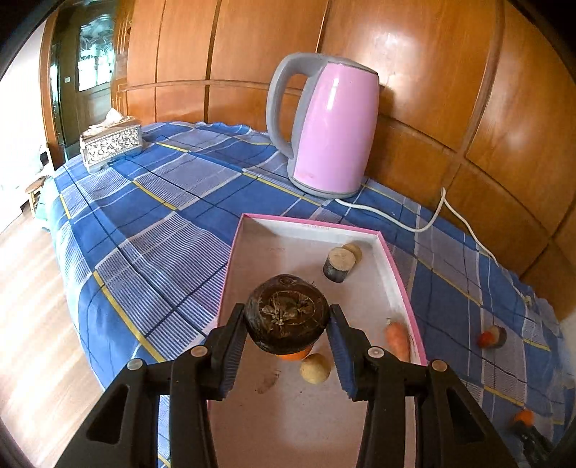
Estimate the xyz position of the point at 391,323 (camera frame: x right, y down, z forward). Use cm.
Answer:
(10.8, 7.5, 20.0)

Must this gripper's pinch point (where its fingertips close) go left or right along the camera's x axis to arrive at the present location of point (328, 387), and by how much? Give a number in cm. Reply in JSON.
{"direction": "right", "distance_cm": 3.7}

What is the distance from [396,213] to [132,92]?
1.319 metres

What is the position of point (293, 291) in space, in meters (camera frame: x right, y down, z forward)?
(0.004, 0.021, 0.110)

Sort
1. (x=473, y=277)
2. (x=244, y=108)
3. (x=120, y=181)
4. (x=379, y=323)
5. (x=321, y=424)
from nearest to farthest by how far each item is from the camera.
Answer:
(x=321, y=424) < (x=379, y=323) < (x=473, y=277) < (x=120, y=181) < (x=244, y=108)

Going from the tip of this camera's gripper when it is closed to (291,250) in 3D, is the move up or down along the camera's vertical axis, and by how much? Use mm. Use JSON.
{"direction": "up", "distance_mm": 35}

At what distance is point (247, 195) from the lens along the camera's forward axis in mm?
349

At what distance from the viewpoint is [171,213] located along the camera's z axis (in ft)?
0.964

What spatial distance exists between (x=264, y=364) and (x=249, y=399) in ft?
0.112

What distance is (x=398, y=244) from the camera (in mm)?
317

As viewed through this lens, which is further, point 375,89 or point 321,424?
point 375,89

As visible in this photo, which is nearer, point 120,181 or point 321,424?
point 321,424

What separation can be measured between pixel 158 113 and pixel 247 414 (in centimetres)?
108.2

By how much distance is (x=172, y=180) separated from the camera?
0.357 meters

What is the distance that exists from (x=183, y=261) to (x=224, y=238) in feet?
0.205

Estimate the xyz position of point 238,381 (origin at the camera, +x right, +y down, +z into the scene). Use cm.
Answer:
(-3.9, 10.7, 15.5)

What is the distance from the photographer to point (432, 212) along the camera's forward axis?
449 millimetres

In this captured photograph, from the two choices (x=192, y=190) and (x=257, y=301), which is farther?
(x=192, y=190)

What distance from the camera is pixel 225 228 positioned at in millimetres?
285

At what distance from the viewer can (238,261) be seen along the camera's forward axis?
0.235 m

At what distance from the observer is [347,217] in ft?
1.118

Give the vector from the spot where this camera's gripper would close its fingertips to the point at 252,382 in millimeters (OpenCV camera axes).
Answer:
(-27, 73, 26)

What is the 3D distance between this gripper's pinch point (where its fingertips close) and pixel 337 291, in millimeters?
121

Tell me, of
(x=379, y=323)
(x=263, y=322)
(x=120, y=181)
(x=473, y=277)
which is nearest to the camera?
(x=263, y=322)

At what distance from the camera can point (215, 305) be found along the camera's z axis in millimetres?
204

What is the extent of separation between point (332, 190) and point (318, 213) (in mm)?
58

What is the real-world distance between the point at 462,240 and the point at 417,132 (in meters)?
0.258
